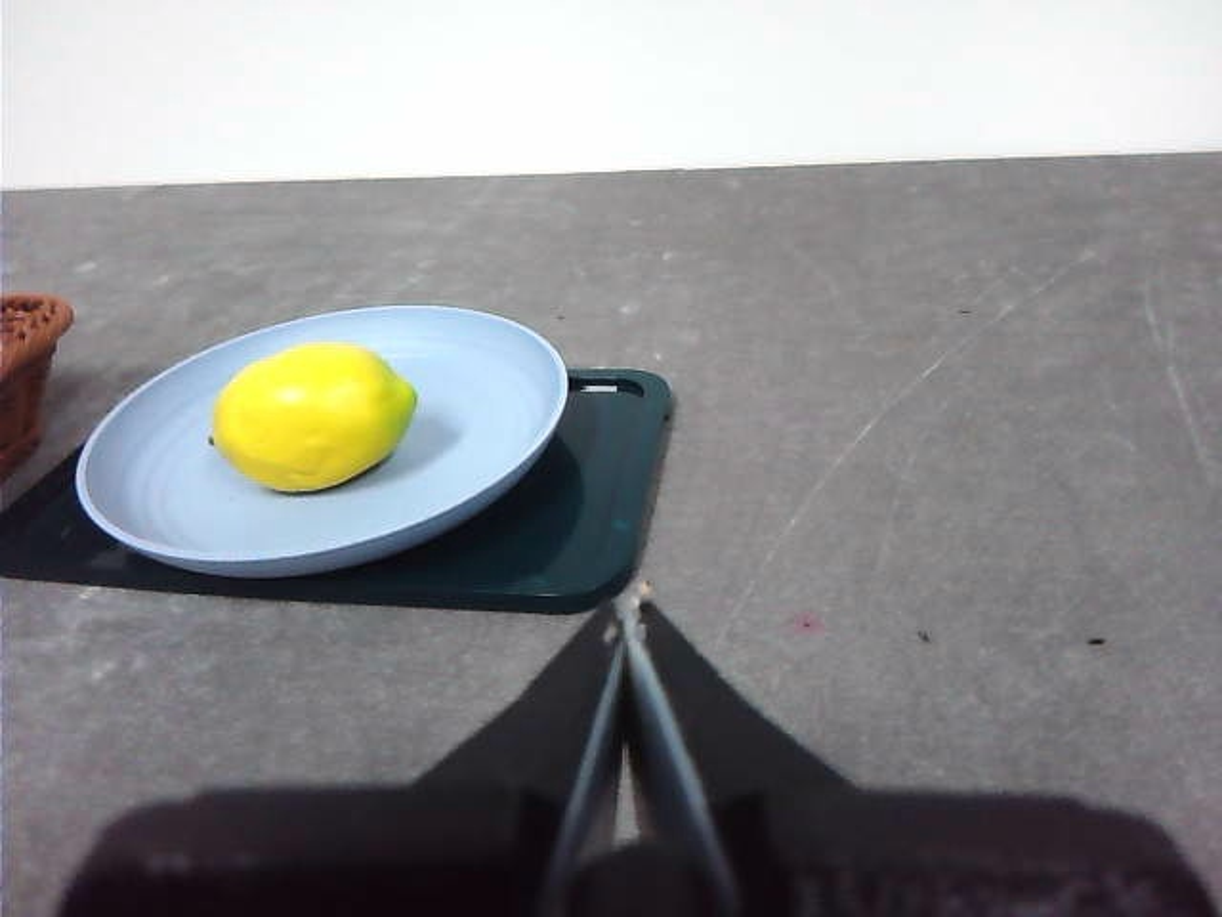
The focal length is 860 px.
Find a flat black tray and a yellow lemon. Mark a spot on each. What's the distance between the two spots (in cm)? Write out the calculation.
Flat black tray: at (592, 507), depth ≈ 34.0 cm
Yellow lemon: at (316, 417), depth ≈ 32.8 cm
Offset across the image ≈ 11.0 cm
Depth offset = 34.0 − 32.8 = 1.2 cm
Straight-line distance = √(offset across the image² + depth offset²) = √(11.0² + 1.2²) = 11.1 cm
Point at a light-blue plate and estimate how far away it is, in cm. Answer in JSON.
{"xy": [495, 413], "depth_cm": 38.7}
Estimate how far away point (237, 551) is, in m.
0.33
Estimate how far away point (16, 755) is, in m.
0.26
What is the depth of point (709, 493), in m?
0.35
